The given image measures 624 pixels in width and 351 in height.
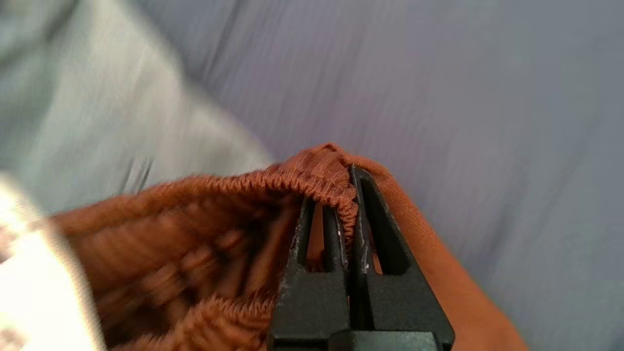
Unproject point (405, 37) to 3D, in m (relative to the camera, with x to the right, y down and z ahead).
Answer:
(0.054, -0.081, 0.182)

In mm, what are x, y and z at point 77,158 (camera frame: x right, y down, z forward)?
(-135, -11, 177)

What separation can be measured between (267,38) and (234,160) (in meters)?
0.08

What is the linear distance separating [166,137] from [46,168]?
7.0 centimetres

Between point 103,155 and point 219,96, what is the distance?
0.241ft

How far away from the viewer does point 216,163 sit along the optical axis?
0.604 ft

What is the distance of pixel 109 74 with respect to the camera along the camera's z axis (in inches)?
7.30

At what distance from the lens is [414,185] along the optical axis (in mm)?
172

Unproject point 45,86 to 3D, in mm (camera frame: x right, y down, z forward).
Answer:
(-157, -54, 182)

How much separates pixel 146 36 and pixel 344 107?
137 mm

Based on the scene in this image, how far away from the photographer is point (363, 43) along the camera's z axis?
0.18 metres

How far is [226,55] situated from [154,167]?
0.08m

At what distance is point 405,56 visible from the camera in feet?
0.59

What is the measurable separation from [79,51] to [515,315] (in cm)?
28.8

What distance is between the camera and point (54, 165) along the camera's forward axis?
6.94 inches

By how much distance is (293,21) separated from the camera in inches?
7.50

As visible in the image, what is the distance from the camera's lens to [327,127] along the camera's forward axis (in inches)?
7.10

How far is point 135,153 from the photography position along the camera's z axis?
0.581ft
